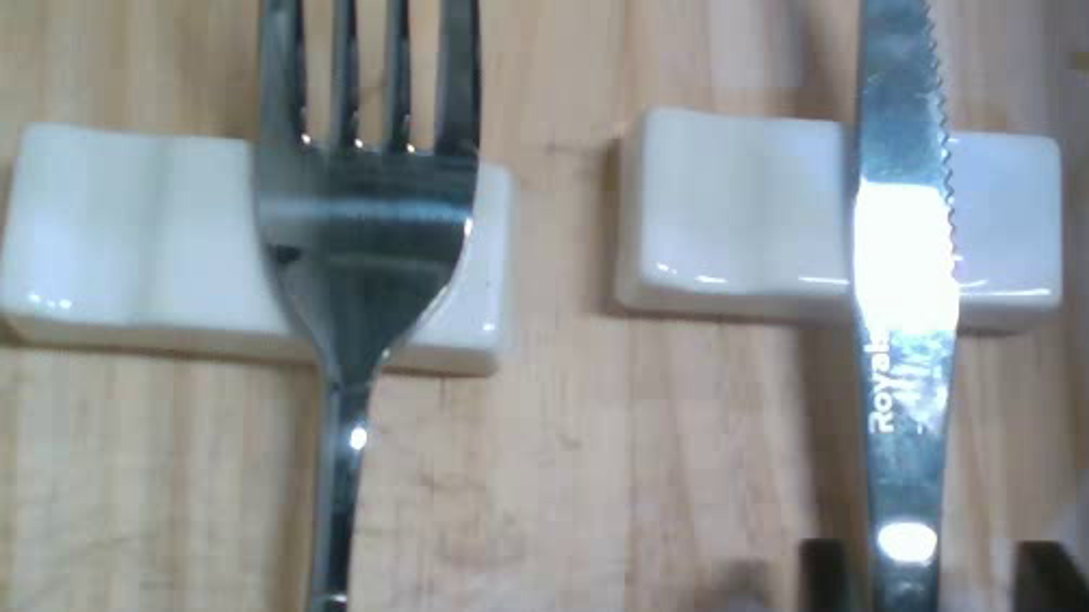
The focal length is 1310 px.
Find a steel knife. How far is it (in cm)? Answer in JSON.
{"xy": [901, 270], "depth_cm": 21.5}
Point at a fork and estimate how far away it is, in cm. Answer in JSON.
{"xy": [359, 207], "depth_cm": 19.7}
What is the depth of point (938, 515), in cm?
21.2
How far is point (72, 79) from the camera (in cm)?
21.8
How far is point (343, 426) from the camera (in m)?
0.198
